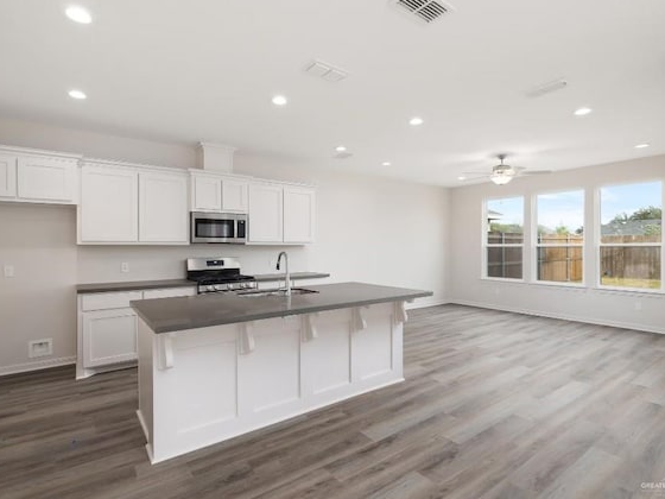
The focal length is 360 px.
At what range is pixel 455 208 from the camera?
8520mm

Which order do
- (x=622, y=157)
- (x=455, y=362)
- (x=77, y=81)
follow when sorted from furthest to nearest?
(x=622, y=157) > (x=455, y=362) > (x=77, y=81)

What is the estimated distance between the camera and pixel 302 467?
7.37ft

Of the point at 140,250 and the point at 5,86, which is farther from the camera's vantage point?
the point at 140,250

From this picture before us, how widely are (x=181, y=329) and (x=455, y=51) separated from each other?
2.60 meters

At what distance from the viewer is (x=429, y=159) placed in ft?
18.8

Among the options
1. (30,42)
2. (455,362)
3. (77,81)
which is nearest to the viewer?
(30,42)

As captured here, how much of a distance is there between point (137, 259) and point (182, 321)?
2.98 m

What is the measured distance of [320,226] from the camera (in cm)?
630

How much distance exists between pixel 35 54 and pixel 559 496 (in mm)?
4418

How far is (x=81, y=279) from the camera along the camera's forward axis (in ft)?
13.9

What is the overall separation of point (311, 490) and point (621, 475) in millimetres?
1870

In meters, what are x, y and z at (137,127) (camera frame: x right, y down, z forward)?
(-2.26, -1.40, 4.12)

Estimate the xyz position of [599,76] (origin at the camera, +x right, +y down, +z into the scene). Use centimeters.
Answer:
(216, -140, 294)

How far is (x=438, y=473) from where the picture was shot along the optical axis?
86.8 inches

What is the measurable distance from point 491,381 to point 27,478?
374cm

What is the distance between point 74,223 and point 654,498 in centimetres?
553

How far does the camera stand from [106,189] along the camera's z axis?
4.05 metres

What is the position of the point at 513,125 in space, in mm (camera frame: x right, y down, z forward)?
(2058, -1412, 4111)

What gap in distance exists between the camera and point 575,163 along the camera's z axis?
5.98 meters

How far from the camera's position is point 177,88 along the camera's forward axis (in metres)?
3.13

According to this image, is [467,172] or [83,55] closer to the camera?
[83,55]

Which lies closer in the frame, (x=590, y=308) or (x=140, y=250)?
(x=140, y=250)
